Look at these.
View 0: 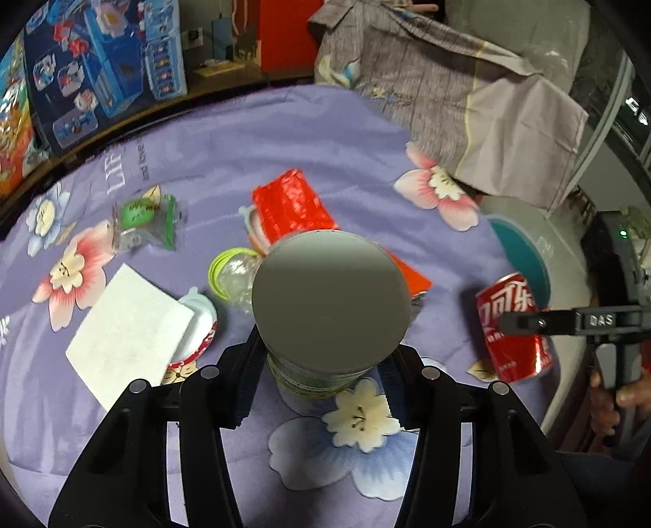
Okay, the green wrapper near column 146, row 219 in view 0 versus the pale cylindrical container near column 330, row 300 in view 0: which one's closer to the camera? pale cylindrical container
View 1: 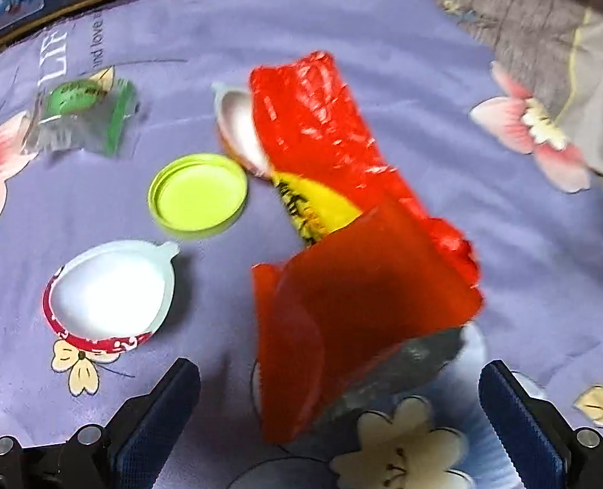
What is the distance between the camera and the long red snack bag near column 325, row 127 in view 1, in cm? 21.1
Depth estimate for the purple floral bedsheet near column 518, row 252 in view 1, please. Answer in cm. 19.4
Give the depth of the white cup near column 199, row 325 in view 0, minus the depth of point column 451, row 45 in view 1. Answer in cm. -12.6
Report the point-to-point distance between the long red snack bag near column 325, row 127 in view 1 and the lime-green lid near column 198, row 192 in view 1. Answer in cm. 8.7
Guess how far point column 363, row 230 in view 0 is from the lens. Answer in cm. 27.8
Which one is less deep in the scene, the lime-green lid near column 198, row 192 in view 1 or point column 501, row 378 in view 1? point column 501, row 378 in view 1
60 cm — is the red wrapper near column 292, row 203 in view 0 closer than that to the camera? yes
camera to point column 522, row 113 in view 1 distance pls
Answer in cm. 26.5
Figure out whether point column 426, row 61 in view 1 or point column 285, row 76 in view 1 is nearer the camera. point column 285, row 76 in view 1
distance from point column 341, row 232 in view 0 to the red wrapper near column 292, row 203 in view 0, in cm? 16.8
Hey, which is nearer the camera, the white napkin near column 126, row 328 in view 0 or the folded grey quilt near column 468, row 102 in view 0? white napkin
